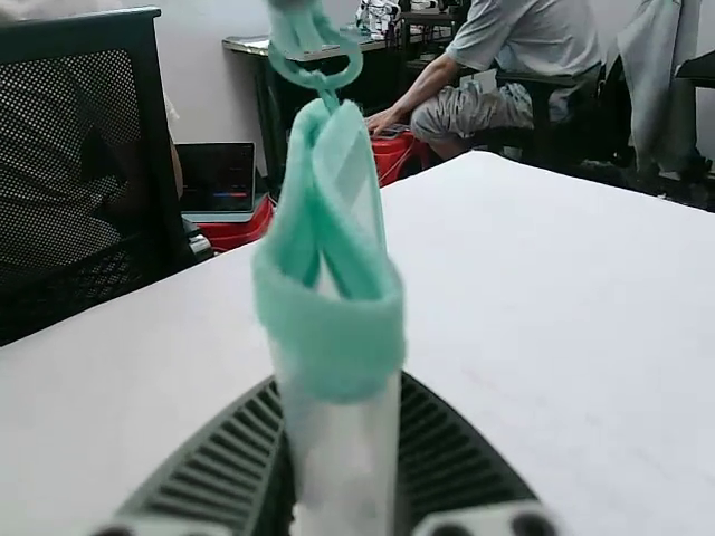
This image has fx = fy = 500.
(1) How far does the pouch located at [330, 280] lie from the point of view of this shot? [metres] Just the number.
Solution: 0.093
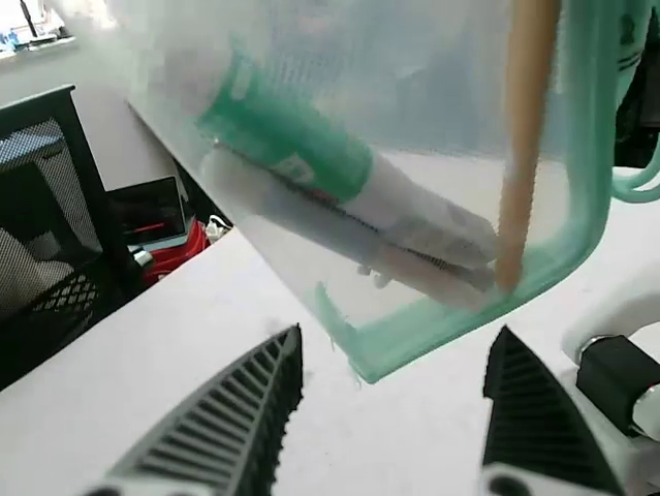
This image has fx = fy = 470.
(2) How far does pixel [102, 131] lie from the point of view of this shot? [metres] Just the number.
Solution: 2.403
